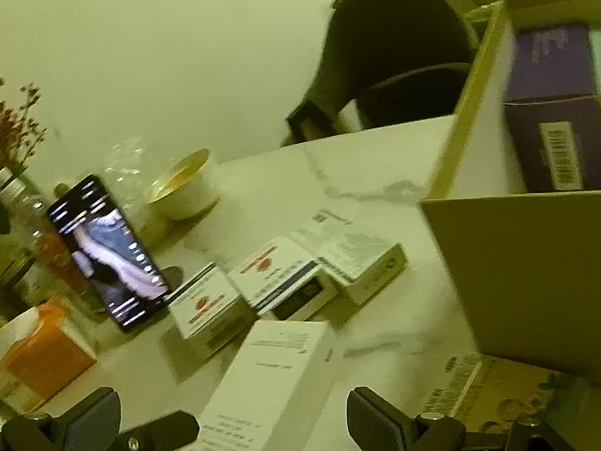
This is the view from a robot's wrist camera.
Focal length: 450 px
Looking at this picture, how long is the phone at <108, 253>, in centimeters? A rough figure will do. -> 16cm
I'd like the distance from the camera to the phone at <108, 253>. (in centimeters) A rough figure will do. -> 47cm
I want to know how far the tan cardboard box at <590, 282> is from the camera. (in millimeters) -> 125mm
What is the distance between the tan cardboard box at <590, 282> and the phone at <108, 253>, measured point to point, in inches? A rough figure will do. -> 17in
